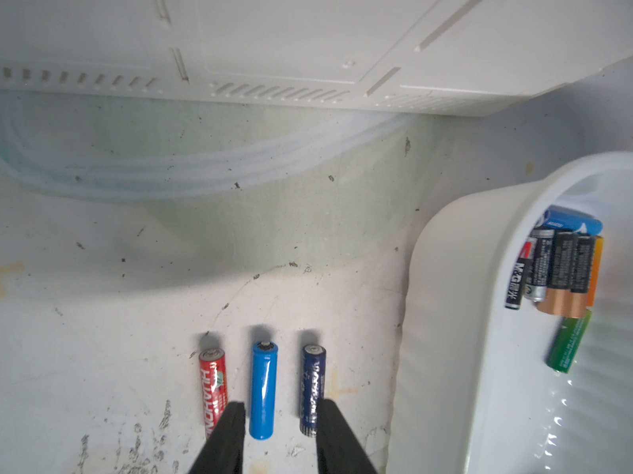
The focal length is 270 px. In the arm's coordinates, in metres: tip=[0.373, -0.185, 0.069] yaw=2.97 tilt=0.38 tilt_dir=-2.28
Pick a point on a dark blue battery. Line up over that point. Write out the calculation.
Dark blue battery: at (313, 372)
Where the gripper would land: (261, 332)
Error right in the image: about 0.028 m
Error up in the image: about -0.020 m
Image right, in the arm's axes = (cos(yaw), sin(yaw)) = (cos(2.97), sin(2.97)) = (-0.985, 0.171)
Image up, in the arm's axes = (-sin(yaw), cos(yaw)) = (-0.171, -0.985)
Move = error right * image right + error up * image up = 0.028 * (-0.985, 0.171) + (-0.020) * (-0.171, -0.985) = (-0.024, 0.024) m
Goal = tip + move = (0.373, -0.185) + (-0.024, 0.024) = (0.349, -0.161) m
Distance to move = sqrt((-0.024)^2 + 0.024^2) = 0.034 m
Lined up before moving (within 0.02 m)? 0.034 >= 0.02, so no
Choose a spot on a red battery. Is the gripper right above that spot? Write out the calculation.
Red battery: at (213, 356)
Where the gripper would land: (261, 332)
Error right in the image: about -0.025 m
Error up in the image: about -0.007 m
Image right, in the arm's axes = (cos(yaw), sin(yaw)) = (cos(2.97), sin(2.97)) = (-0.985, 0.171)
Image up, in the arm's axes = (-sin(yaw), cos(yaw)) = (-0.171, -0.985)
Move = error right * image right + error up * image up = -0.025 * (-0.985, 0.171) + (-0.007) * (-0.171, -0.985) = (0.026, 0.003) m
Goal = tip + move = (0.373, -0.185) + (0.026, 0.003) = (0.399, -0.182) m
Distance to move = sqrt(0.026^2 + 0.003^2) = 0.026 m
Lined up (within 0.02 m)? 0.026 >= 0.02, so no
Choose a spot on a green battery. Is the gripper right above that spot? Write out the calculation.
Green battery: at (561, 356)
Where the gripper would land: (261, 332)
Error right in the image: about 0.200 m
Error up in the image: about -0.028 m
Image right, in the arm's axes = (cos(yaw), sin(yaw)) = (cos(2.97), sin(2.97)) = (-0.985, 0.171)
Image up, in the arm's axes = (-sin(yaw), cos(yaw)) = (-0.171, -0.985)
Move = error right * image right + error up * image up = 0.200 * (-0.985, 0.171) + (-0.028) * (-0.171, -0.985) = (-0.192, 0.062) m
Goal = tip + move = (0.373, -0.185) + (-0.192, 0.062) = (0.181, -0.123) m
Distance to move = sqrt((-0.192)^2 + 0.062^2) = 0.202 m
Lined up (within 0.02 m)? 0.202 >= 0.02, so no
